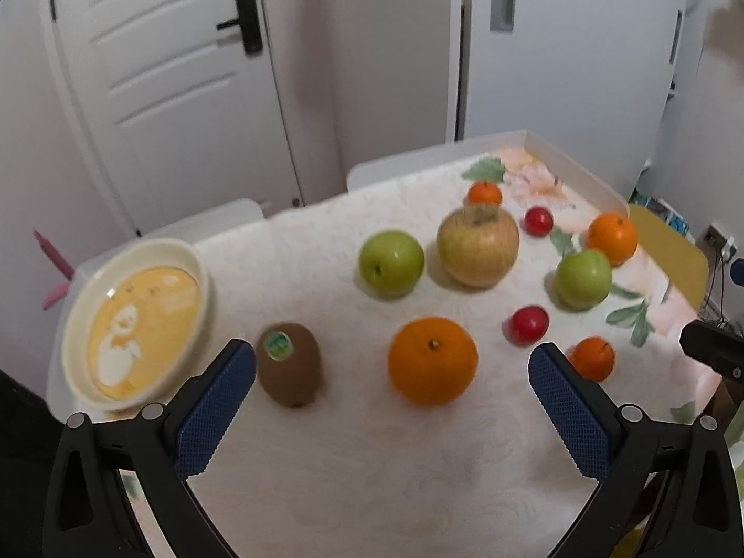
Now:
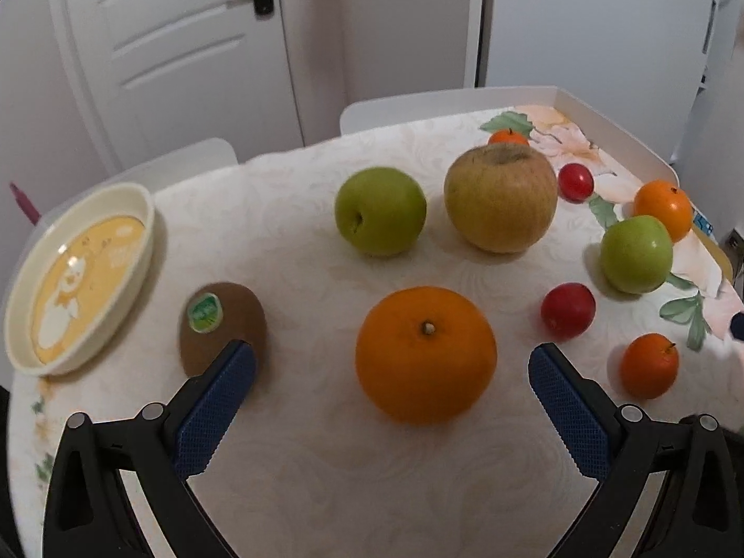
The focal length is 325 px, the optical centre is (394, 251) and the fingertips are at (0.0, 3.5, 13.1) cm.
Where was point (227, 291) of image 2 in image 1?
[291, 329]
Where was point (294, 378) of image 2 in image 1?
[343, 385]
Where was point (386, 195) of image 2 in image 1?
[397, 253]
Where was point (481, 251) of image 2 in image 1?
[465, 286]
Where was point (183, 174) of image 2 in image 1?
[216, 229]
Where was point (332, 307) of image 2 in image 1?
[365, 334]
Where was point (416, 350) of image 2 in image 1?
[427, 359]
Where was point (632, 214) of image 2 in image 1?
[585, 244]
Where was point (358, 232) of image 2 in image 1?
[377, 279]
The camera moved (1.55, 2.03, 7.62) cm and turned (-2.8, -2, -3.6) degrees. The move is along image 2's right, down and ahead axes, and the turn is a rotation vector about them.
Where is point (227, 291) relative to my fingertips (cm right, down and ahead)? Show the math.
In image 1: (291, 329)
Lens distortion: too large to triangulate
Depth by eye ≈ 14.6 cm
Right of the camera ≈ -8.3 cm
Down from the camera ≈ 2.0 cm
Offset = (right, down, depth) − fingertips = (-8.3, 2.0, 14.6) − (0.0, 3.5, 13.1) = (-8.3, -1.5, 1.5) cm
Between the fingers? no
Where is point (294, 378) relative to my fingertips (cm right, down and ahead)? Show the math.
In image 1: (343, 385)
Lens distortion: small
Without the rotation = (343, 385) rotated by (2.8, 2, 3.6) degrees = (348, 363)
Disparity in x = 348 − 294 = 54 px
Pixels from centre = 348 − 394 = -46 px
Depth = (focal length × move right − pixels from centre × move ahead) ÷ disparity = (325 × 1.55 − (-46) × 7.62) ÷ 54 = (503.75 − (-350.52)) ÷ 54 = 854.27 ÷ 54 = 15.8 cm
Right of the camera ≈ -5.4 cm
Down from the camera ≈ 6.8 cm
Offset = (right, down, depth) − fingertips = (-5.4, 6.8, 15.8) − (0.0, 3.5, 13.1) = (-5.4, 3.3, 2.7) cm
Between the fingers? no
